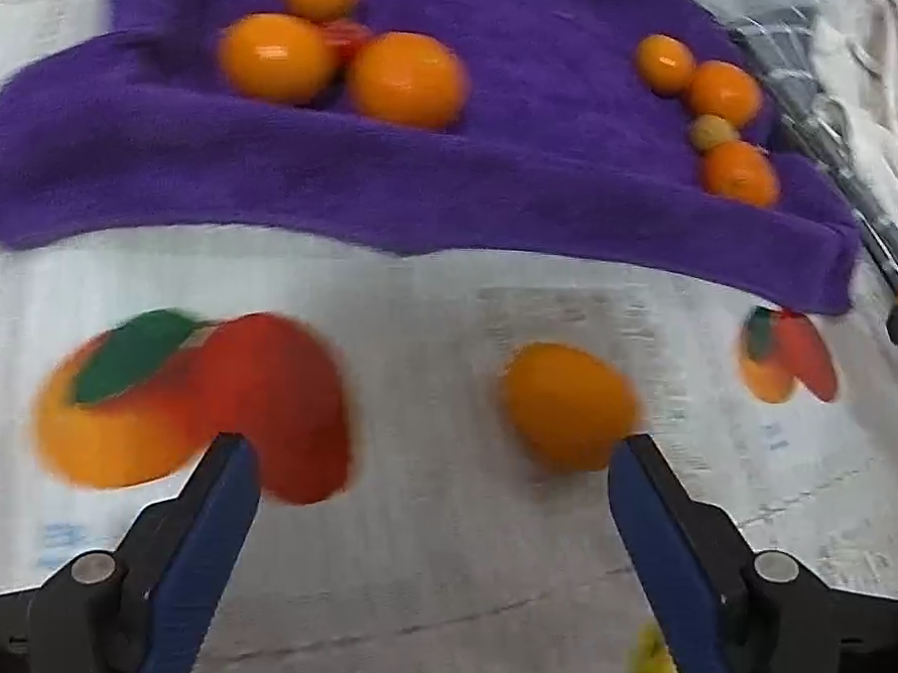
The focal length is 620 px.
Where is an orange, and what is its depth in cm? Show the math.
Pixel: (402, 77)
Endpoints: (350, 67), (469, 91)
Size in the image = √((469 - 350)² + (91 - 67)²) = 121 px
Real size ≈ 4.2 cm
Distance = focal length · real size / size in the image = 620 · 4.2 / 121 = 21.5 cm
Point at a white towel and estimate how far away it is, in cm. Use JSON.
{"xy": [884, 58], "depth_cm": 36.4}
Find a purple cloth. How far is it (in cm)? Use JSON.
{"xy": [117, 131], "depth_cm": 14.0}
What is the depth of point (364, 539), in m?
0.14
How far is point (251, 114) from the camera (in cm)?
15.1
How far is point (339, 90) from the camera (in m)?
0.21
